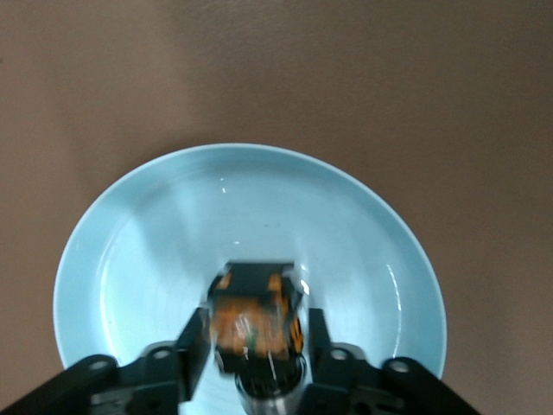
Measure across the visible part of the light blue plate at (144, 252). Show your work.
True span ~ 16.8 cm
Opposite edges: (63, 252), (429, 262)
Apparent span = sqrt((429 - 63)**2 + (262 - 252)**2) = 366 px
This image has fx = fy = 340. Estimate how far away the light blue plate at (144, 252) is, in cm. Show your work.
Depth = focal length * true span / apparent span = 340 * 16.8 / 366 = 15.6 cm
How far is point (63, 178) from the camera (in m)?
0.170
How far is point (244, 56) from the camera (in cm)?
15.0
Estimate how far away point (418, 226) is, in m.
0.159
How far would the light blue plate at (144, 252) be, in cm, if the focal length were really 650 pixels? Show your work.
Depth = focal length * true span / apparent span = 650 * 16.8 / 366 = 29.8 cm
